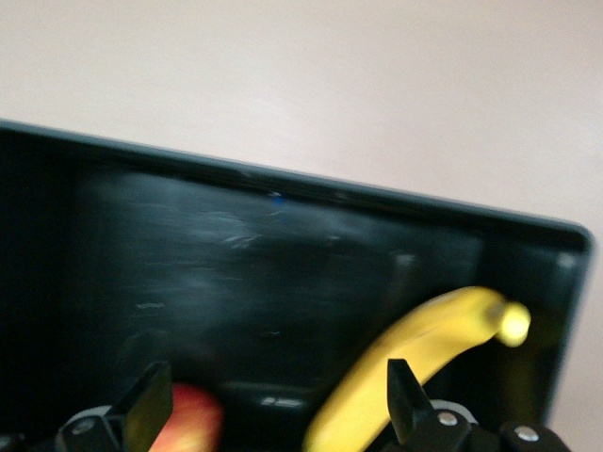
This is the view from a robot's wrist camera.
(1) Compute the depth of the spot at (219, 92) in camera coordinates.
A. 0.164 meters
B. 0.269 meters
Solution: B
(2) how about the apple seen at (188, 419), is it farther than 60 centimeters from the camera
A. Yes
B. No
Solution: B
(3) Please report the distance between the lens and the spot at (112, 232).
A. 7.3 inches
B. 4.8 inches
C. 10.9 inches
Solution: C
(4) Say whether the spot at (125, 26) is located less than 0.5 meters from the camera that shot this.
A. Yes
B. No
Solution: A
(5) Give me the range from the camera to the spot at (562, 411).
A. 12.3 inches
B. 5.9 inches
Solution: A
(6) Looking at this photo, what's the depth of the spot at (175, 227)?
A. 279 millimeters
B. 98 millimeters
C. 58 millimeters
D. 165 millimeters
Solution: A
